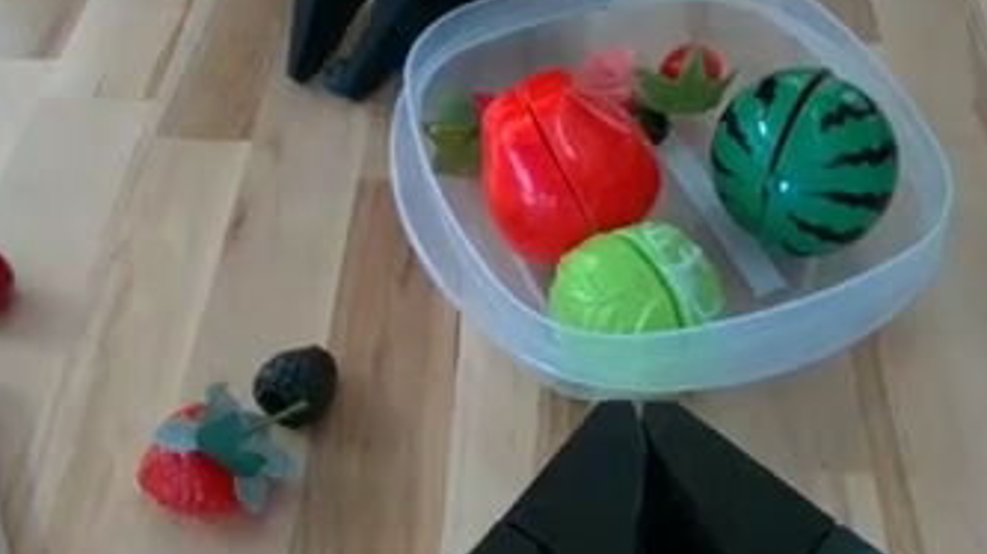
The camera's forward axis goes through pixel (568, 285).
Q: What are the components, in centimetres, of the vector that starts at the fingertips and ends at the striped melon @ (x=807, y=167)? Use camera axes x right, y down, z forward.
A: (6.5, -5.6, 19.1)
Q: How far and in which direction is the blackberry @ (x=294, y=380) from the gripper's fingertips? Give it as x, y, z in centimetres using camera axes x right, y down, z forward.
A: (-9.4, 1.0, 18.4)
